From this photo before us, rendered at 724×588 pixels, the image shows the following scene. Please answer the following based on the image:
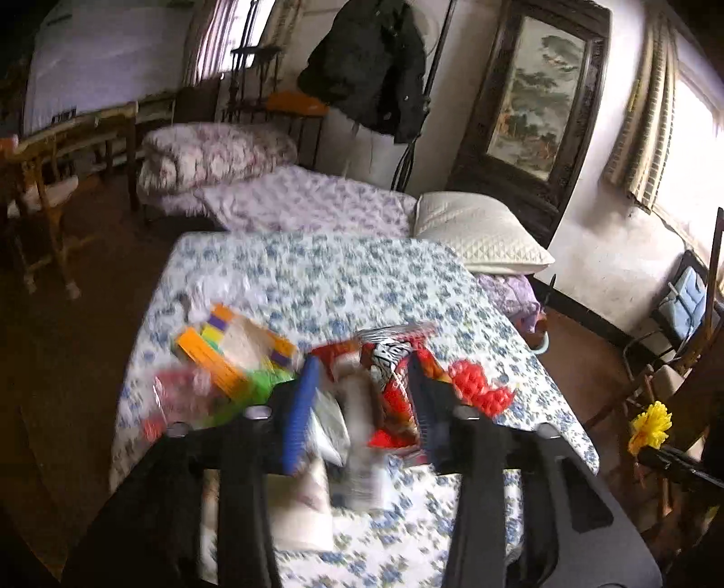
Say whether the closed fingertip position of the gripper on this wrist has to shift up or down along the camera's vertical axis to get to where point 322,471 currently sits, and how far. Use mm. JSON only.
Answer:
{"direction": "down", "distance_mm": 73}

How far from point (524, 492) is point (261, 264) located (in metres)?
0.377

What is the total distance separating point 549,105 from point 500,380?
4.444 ft

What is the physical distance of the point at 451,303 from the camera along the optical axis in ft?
1.281

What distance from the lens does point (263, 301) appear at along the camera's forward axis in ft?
1.030

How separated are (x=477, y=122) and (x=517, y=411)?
1317mm

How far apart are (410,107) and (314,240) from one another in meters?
0.985

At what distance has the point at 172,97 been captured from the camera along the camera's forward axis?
204.4 cm

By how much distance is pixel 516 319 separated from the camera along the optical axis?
613 mm

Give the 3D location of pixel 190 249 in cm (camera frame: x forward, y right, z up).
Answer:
(35.6, -25.8, 6.1)

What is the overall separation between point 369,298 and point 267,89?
2.105m

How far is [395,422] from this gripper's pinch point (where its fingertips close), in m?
0.058

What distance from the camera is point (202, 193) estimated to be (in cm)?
94.8

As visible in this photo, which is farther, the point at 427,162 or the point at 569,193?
the point at 427,162

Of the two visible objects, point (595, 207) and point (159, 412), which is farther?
point (595, 207)

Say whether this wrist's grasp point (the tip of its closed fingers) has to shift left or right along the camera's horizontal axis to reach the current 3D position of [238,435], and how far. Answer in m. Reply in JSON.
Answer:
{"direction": "left", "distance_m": 0.034}

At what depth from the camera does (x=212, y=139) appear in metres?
1.063

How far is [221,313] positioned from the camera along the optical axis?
0.253 m

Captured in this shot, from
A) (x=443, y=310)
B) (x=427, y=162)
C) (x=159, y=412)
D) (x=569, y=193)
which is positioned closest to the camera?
(x=159, y=412)

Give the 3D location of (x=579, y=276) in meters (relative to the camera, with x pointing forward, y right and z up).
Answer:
(1.321, 1.316, 0.082)

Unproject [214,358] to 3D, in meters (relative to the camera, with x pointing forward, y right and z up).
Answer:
(0.209, -0.127, -0.059)

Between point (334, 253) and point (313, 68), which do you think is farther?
point (313, 68)

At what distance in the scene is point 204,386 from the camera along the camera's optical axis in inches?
7.31

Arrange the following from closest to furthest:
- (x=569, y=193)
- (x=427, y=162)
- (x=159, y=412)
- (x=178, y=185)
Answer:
1. (x=159, y=412)
2. (x=178, y=185)
3. (x=569, y=193)
4. (x=427, y=162)

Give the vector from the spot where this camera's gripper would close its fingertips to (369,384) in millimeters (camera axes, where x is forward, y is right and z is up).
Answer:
(46, 5, -27)

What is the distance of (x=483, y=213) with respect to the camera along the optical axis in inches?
33.95

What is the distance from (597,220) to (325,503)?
69.87 inches
